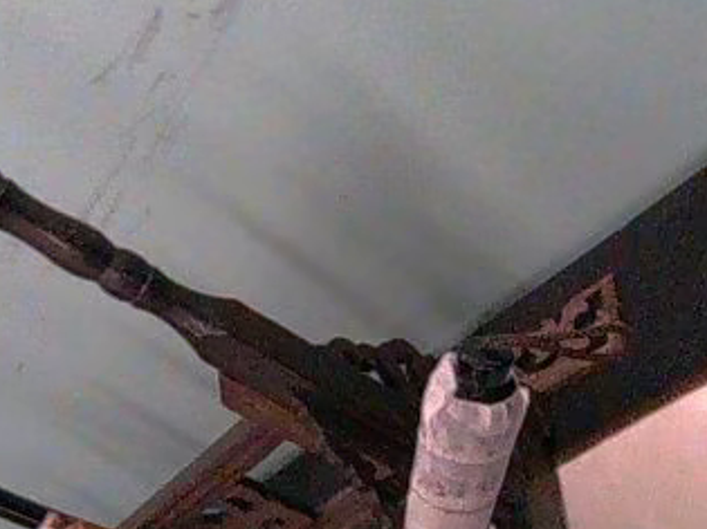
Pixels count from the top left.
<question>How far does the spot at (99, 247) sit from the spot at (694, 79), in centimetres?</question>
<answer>20.8cm</answer>
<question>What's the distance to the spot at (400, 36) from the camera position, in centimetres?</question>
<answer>30.2cm</answer>
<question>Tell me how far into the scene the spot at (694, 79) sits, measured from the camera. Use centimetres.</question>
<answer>30.8cm</answer>
